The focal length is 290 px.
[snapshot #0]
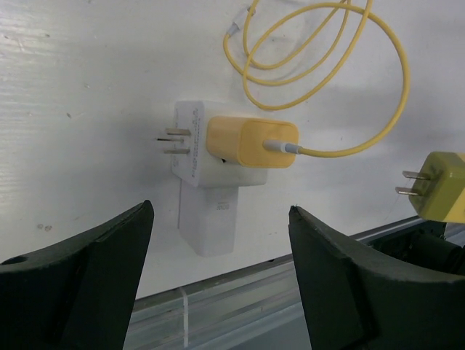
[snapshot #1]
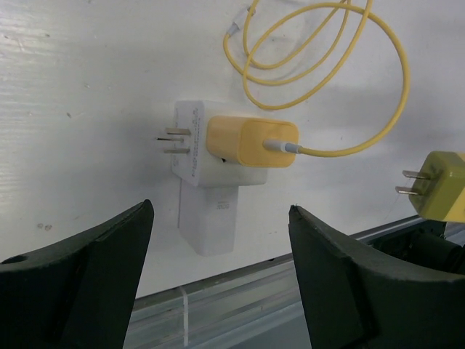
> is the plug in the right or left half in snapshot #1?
Right.
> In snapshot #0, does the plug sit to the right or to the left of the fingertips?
Right.
